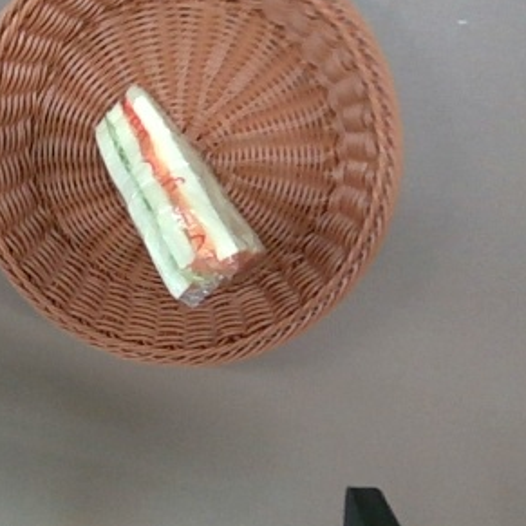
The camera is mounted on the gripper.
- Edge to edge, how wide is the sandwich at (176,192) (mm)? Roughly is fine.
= 56
